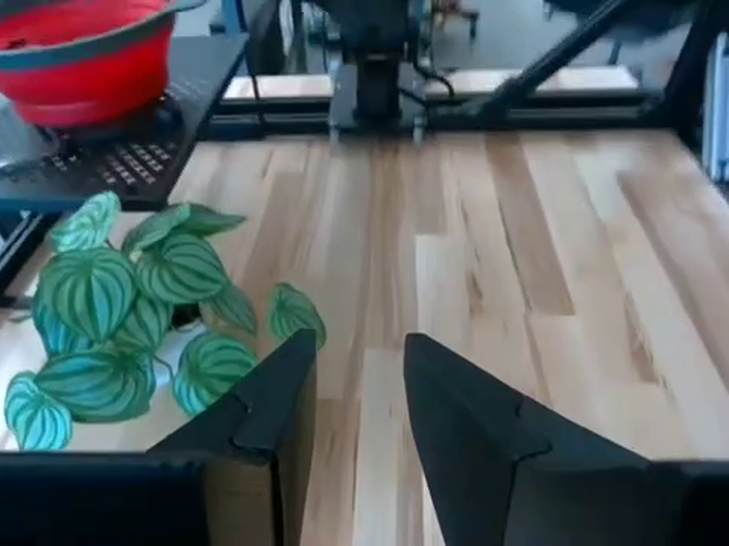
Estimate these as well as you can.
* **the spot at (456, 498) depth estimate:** 7.9 cm
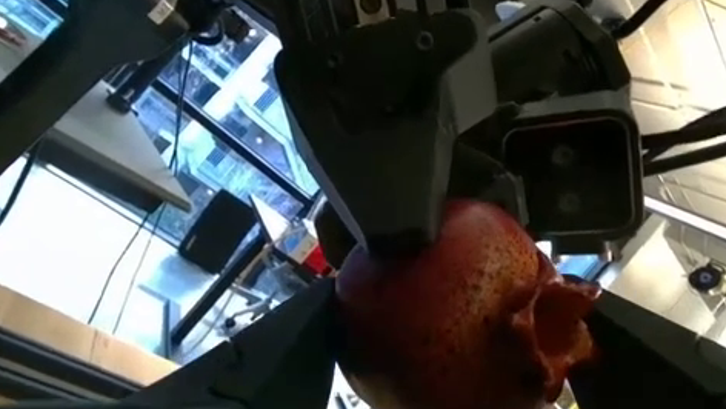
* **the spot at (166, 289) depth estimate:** 299.0 cm
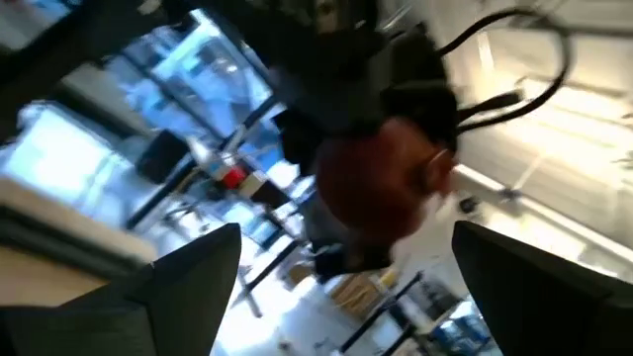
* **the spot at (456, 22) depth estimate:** 291.7 cm
